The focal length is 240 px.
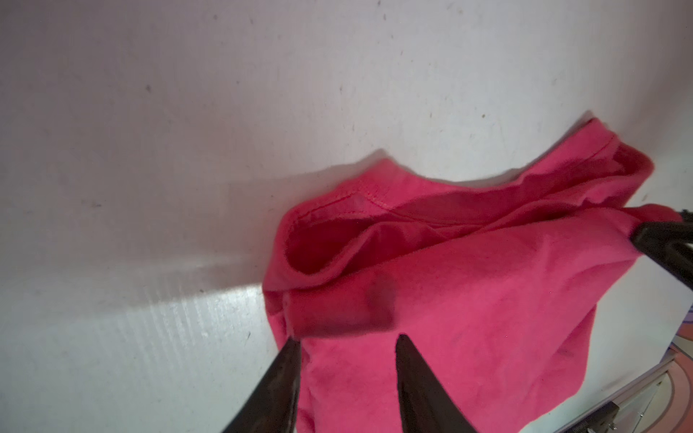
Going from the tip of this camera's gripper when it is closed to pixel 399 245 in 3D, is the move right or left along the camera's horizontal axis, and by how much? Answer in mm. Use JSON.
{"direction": "right", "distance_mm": 27}

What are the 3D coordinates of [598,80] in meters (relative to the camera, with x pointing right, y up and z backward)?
(0.159, 0.078, -0.153)

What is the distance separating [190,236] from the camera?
0.095 m

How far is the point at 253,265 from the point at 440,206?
0.321ft

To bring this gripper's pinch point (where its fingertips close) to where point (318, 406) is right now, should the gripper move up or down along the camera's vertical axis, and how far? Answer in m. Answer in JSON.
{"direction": "down", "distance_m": 0.043}

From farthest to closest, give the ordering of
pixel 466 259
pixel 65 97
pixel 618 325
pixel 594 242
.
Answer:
pixel 618 325
pixel 594 242
pixel 466 259
pixel 65 97

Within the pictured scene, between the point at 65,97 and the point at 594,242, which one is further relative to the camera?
the point at 594,242

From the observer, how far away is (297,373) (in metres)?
0.087

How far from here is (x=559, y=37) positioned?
13.1 cm

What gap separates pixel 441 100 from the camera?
117mm

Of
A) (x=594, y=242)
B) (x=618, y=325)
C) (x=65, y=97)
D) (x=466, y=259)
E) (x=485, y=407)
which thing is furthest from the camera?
(x=618, y=325)

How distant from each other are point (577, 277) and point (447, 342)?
0.110 m

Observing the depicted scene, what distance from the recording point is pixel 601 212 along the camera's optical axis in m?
0.158

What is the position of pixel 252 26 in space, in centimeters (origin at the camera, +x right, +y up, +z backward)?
(-3.2, 5.9, -8.2)

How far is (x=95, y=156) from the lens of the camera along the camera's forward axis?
0.078m

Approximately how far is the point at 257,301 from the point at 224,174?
5.7 centimetres

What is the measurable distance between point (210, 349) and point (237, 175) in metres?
0.077

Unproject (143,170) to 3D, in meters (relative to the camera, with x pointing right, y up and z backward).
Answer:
(-0.070, 0.013, -0.083)

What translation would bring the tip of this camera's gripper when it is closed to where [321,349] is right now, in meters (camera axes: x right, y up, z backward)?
(-0.011, -0.009, -0.019)

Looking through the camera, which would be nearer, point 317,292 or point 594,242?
point 317,292

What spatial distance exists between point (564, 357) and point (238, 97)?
12.00 inches

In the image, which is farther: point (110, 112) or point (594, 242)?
point (594, 242)

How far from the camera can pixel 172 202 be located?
0.089m

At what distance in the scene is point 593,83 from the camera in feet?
0.499

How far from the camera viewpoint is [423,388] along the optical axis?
0.067 meters

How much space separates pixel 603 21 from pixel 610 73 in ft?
0.107

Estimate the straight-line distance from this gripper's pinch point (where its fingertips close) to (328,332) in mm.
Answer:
11
